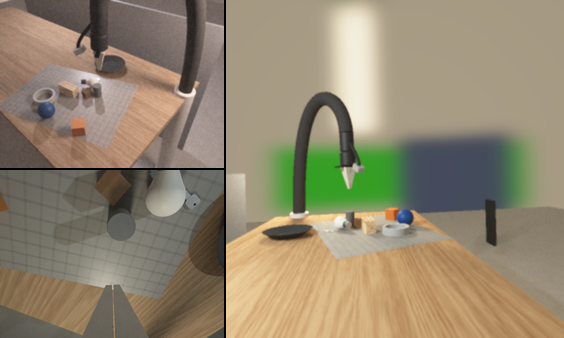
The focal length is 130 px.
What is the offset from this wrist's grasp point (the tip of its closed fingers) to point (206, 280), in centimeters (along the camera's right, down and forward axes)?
(19.6, 3.0, 18.6)

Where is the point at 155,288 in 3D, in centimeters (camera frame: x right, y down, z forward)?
(9.3, 7.4, 28.8)

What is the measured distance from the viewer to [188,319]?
33.4 cm

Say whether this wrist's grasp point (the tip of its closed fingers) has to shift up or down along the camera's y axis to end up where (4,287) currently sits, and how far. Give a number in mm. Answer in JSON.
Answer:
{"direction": "down", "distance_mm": 47}

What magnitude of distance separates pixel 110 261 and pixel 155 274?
0.315ft

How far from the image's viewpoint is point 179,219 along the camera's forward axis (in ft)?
0.728

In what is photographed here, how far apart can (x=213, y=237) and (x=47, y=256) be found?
302 millimetres

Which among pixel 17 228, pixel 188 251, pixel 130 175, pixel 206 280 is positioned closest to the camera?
pixel 130 175

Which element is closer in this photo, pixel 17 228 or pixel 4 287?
pixel 17 228

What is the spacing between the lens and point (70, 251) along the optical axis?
0.810ft

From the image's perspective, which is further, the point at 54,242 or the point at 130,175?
the point at 54,242

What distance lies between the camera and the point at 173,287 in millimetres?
288

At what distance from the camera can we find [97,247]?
244 millimetres

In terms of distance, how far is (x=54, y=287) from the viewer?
28.5 cm

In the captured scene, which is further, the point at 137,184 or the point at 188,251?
the point at 188,251

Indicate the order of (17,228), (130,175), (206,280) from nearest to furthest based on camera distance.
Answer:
(130,175), (17,228), (206,280)

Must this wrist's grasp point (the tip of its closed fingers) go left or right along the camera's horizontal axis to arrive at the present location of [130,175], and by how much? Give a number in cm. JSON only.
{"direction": "right", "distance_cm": 2.6}

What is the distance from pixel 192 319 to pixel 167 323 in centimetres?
6.0

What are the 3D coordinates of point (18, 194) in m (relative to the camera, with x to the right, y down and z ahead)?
(-0.142, -0.089, 0.203)

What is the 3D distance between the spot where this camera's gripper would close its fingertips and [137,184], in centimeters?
16.8

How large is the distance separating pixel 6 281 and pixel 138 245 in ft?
0.907

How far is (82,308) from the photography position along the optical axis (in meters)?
0.314

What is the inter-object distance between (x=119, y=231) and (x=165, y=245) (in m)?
0.115

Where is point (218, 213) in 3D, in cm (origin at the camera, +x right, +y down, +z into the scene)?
(17.3, -6.7, 21.8)

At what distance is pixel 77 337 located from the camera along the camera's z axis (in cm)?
159.4

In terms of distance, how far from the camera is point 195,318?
13.12 inches

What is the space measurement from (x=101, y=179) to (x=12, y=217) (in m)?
0.161
